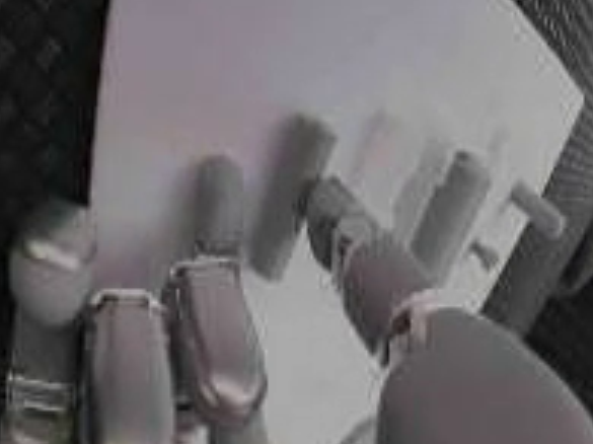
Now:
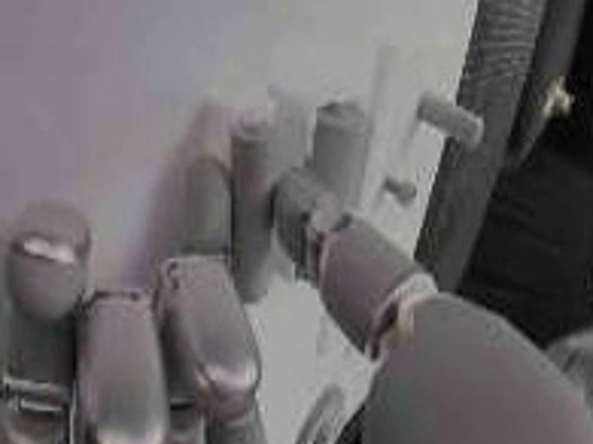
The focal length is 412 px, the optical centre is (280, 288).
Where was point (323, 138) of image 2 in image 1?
[452, 180]
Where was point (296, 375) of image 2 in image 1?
[357, 385]
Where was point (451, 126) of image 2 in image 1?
[535, 213]
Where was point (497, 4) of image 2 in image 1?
[586, 131]
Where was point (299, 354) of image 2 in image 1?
[367, 365]
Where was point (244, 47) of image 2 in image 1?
[412, 78]
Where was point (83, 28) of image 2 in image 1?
[325, 7]
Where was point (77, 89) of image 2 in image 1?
[307, 48]
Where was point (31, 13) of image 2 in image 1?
out of view
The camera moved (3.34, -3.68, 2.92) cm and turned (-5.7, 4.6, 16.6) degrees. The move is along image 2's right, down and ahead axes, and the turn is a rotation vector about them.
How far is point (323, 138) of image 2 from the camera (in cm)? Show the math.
Match in image 1: (452, 180)
Lens distortion: too large to triangulate
Depth ≈ 15.7 cm
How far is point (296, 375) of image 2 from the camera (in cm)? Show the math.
Match in image 1: (357, 385)
Lens distortion: too large to triangulate
Depth ≈ 28.8 cm
